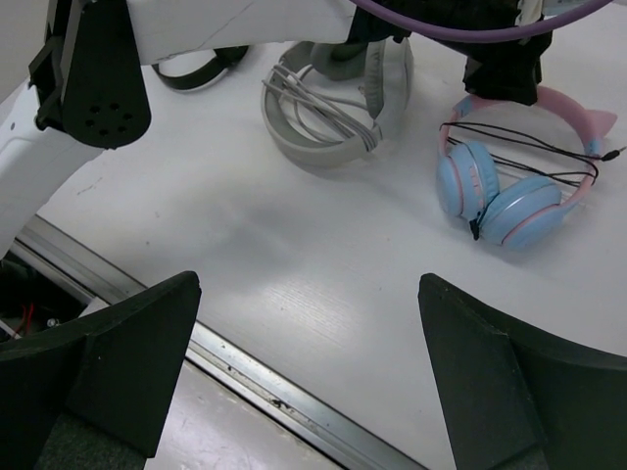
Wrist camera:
Range to the surface at (x=469, y=153) in centimeters?
Answer:
Around 41.4 cm
What distance is there between the surface at (x=469, y=153) and the surface at (x=599, y=15) in centimeters?
Answer:
Around 37.2 cm
Is distance camera to the surface at (x=599, y=15) smaller than 110 cm? Answer yes or no.
Answer:
Yes
I want to know how far the surface at (x=90, y=159) is from the camera. [centimeters]
Answer:
Around 33.0 cm
From where the camera sits, does the surface at (x=409, y=245) lie nearer than the surface at (x=149, y=377)? Answer yes or no.
Answer:
No
Need depth of the surface at (x=592, y=305) from the camera. [centimeters]
Answer:
Around 40.9 cm
How far away does the surface at (x=462, y=424) sit from the point where this was shot in centimeters?
Answer:
Around 10.3 cm
distance the surface at (x=462, y=424) and the surface at (x=90, y=159)
[centimeters]
Answer:
Around 34.8 cm
